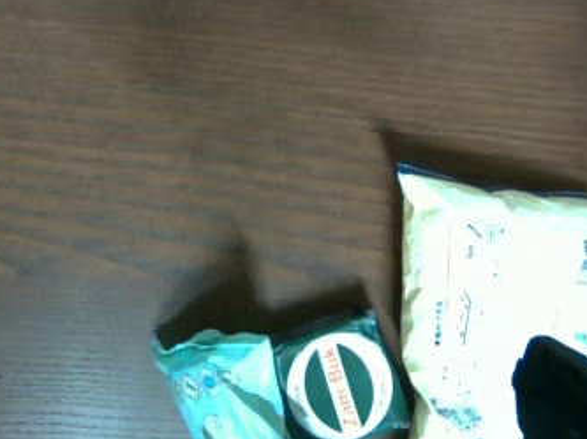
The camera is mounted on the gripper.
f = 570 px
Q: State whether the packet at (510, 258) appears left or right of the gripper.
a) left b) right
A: b
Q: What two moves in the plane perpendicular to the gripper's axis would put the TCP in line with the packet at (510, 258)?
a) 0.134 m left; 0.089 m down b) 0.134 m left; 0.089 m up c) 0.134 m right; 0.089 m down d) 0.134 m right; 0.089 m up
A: c
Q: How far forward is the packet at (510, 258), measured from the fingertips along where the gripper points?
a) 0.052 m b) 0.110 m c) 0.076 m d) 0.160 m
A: d
